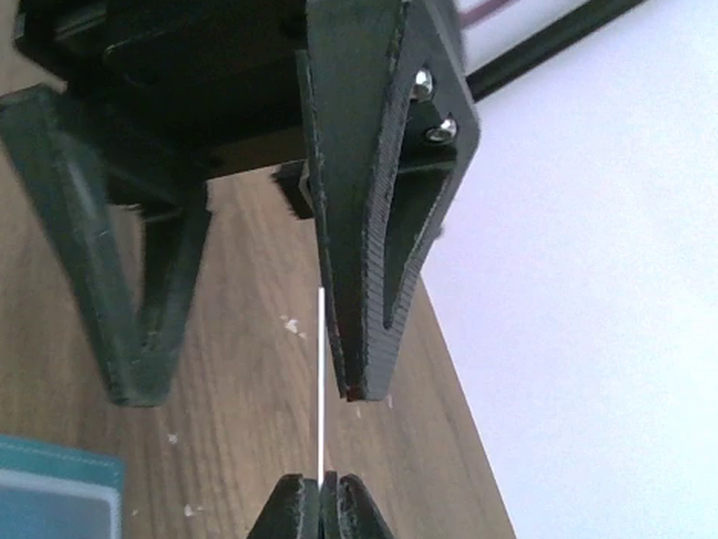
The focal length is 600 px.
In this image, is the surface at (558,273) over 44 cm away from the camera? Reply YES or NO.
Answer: YES.
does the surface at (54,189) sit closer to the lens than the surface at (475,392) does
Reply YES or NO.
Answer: YES.
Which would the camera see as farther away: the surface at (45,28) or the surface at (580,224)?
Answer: The surface at (580,224).
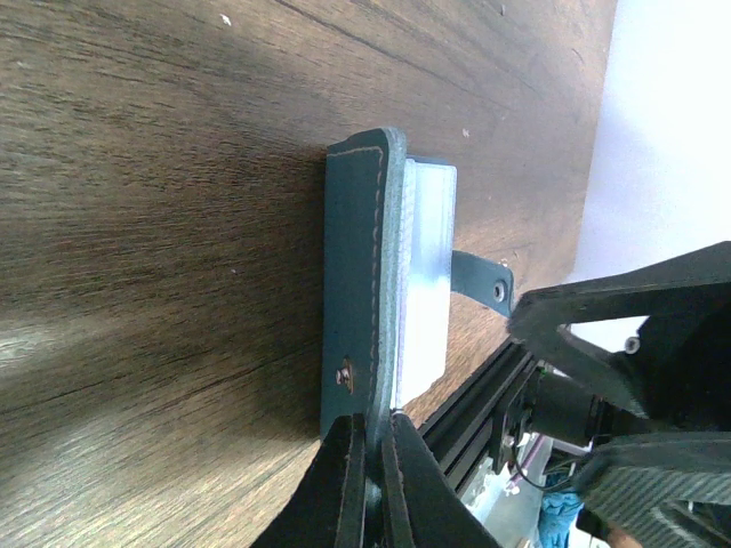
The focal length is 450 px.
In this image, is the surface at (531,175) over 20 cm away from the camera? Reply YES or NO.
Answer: YES.
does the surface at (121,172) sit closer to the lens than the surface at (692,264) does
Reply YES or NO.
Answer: YES.
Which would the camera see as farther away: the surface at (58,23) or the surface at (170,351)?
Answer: The surface at (170,351).
